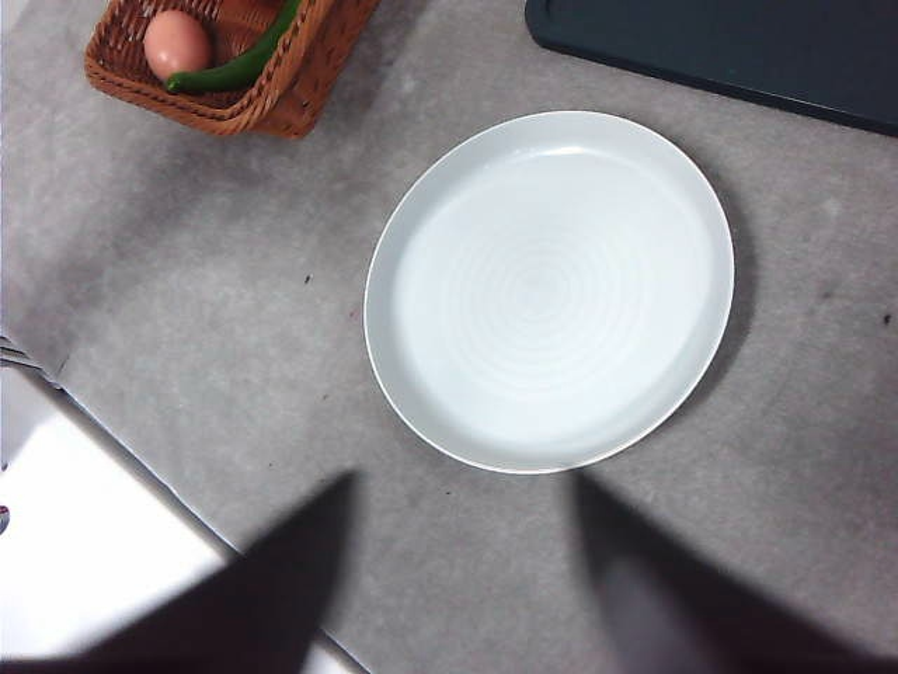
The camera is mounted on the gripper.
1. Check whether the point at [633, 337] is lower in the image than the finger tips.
No
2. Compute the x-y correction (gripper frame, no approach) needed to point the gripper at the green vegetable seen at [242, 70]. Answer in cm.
13.4 centimeters to the left, 8.2 centimeters up
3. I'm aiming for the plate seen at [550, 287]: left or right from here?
Right
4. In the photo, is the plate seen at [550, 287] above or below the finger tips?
Above
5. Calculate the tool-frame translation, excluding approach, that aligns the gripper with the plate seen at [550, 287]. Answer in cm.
4.5 centimeters to the right, 2.1 centimeters down
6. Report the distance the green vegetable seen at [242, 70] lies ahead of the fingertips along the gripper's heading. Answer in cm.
Around 31.7 centimeters
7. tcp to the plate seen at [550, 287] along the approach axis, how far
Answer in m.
Around 0.203 meters
